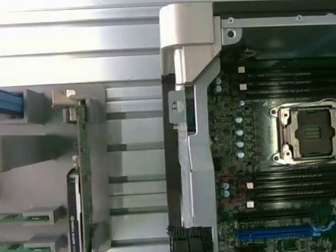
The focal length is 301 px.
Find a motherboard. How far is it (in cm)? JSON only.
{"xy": [308, 168], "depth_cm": 36.2}
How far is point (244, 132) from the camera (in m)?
0.361
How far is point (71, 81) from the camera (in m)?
0.376
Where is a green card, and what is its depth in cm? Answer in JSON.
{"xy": [80, 145], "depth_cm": 29.5}
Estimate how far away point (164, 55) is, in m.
0.237
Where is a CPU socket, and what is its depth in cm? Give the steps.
Location: (311, 132)
Endpoints: (310, 102), (314, 163)
Size in the image = √((314 - 310)² + (163 - 102)²) = 61 px
True size ≈ 7.4 cm
Depth = focal length · true size / size in the image = 301 · 7.4 / 61 = 36.5 cm
